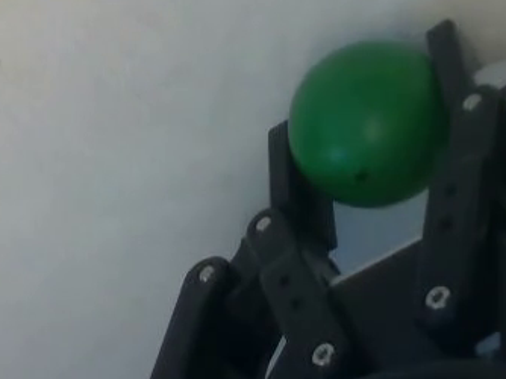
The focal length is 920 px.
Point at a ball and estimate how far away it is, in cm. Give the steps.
Position in the image: (365, 125)
Opposite edges: (369, 41), (369, 206)
Apparent size = 206 - 41 = 165 px
Real size ≈ 4.2 cm
Distance from the camera = focal length × real size / apparent size = 920 × 4.2 / 165 = 23.4 cm
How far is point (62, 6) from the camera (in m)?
0.273
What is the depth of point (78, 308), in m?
0.357
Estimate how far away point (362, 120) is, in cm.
21.8
